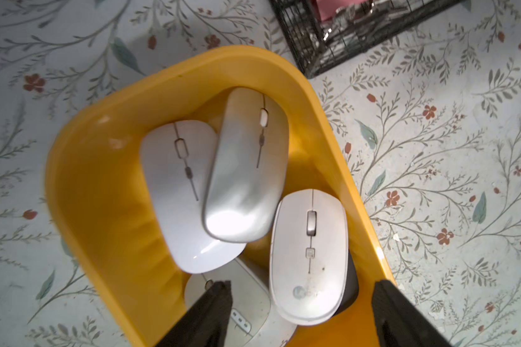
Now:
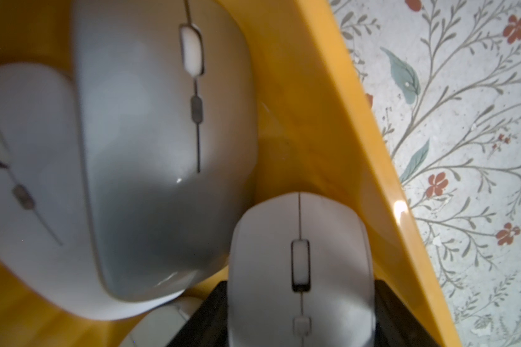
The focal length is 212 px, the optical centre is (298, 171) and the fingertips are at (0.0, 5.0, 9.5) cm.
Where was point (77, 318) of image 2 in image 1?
[173, 263]
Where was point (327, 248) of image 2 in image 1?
[325, 216]
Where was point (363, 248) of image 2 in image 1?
[343, 220]
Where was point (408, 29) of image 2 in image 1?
[369, 110]
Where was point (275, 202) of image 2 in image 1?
[297, 193]
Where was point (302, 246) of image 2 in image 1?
[312, 214]
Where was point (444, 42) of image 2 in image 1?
[389, 117]
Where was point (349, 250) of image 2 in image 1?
[333, 217]
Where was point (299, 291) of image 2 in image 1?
[310, 235]
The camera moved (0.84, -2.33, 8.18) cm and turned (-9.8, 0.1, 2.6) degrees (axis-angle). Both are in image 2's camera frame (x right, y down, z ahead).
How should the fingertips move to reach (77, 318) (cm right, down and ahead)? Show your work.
In image 1: (173, 263)
Lens distortion: small
With the camera's turn undone = (173, 263) rotated by (9.8, -0.1, -2.6) degrees = (183, 228)
Shift in x = 183 - 77 = 106 px
Pixels from centre = 183 - 298 = -115 px
Depth = (focal length · move right - pixels from centre · move ahead) / shift = (212 · 0.84 - (-115) · 8.18) / 106 = (178.08 - (-940.7)) / 106 = 1118.78 / 106 = 10.6 cm
Right of the camera ≈ -11.1 cm
Down from the camera ≈ 6.9 cm
Offset = (right, down, depth) - fingertips = (-11.1, 6.9, 10.6) - (0.0, 5.0, 9.5) = (-11.1, 1.9, 1.1) cm
Is that point where the fingertips would close? no
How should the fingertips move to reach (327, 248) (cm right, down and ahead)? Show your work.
In image 1: (325, 216)
Lens distortion: small
With the camera's turn undone = (325, 216) rotated by (9.8, -0.1, -2.6) degrees = (325, 178)
Shift in y = 178 - 248 = -70 px
Pixels from centre = 178 - 171 = 7 px
Depth = (focal length · move down - pixels from centre · move ahead) / shift = (212 · (-2.33) - 7 · 8.18) / (-70) = (-493.96 - 57.26) / (-70) = -551.22 / (-70) = 7.9 cm
Right of the camera ≈ 1.1 cm
Down from the camera ≈ 2.6 cm
Offset = (right, down, depth) - fingertips = (1.1, 2.6, 7.9) - (0.0, 5.0, 9.5) = (1.1, -2.4, -1.6) cm
Is that point where the fingertips would close? no
